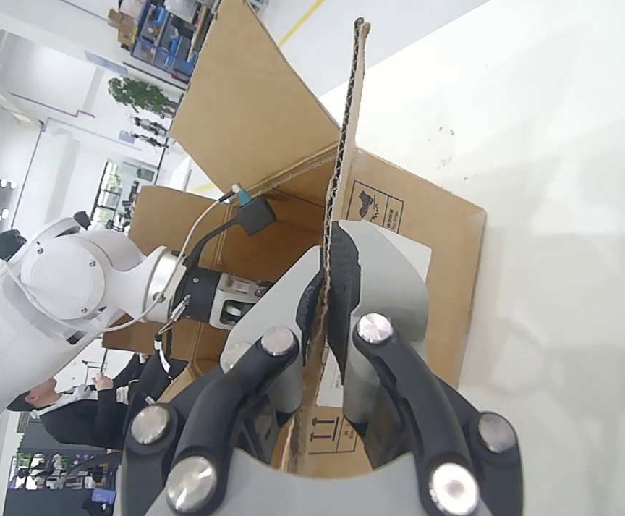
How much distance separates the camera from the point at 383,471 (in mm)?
61

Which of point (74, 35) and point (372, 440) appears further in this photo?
point (74, 35)

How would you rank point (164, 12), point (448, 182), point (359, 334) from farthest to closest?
point (164, 12), point (448, 182), point (359, 334)

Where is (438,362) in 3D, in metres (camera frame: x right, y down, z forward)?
(0.095, 0.080, 0.259)

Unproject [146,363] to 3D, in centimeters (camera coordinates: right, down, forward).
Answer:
(-99.2, 62.9, 211.4)

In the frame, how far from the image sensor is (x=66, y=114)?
6087mm

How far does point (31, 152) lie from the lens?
6.270 meters

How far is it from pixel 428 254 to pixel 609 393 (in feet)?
0.462

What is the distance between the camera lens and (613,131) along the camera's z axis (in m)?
0.227

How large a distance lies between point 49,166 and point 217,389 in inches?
307.63

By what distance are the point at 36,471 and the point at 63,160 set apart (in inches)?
191.32

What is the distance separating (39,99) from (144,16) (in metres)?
2.456

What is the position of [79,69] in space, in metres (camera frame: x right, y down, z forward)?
(-4.059, -3.260, 5.965)

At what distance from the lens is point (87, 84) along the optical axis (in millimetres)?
6074

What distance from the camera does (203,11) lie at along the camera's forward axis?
15.142 ft

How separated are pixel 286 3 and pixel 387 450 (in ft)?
14.158

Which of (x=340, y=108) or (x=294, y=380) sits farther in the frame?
(x=340, y=108)

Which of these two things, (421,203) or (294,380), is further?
(421,203)

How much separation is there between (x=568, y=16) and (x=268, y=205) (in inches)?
12.91

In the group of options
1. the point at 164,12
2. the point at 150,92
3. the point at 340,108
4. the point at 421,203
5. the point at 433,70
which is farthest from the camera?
the point at 150,92

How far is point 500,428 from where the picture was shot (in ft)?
0.222

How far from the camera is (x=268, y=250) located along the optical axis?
432mm

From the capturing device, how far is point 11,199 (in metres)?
6.136
